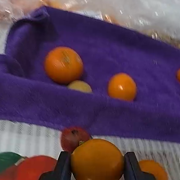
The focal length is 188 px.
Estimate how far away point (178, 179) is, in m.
0.165
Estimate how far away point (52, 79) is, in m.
0.187
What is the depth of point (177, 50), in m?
0.338
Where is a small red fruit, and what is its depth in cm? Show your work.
Location: (73, 138)
Endpoints: (61, 146), (84, 129)
Apparent span = √((84 − 61)² + (146 − 129)²) = 29 px
Actual span ≈ 2.2 cm
Distance = focal length × actual span / apparent span = 188 × 2.2 / 29 = 14.3 cm
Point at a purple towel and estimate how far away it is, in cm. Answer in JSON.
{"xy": [130, 111], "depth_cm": 16.1}
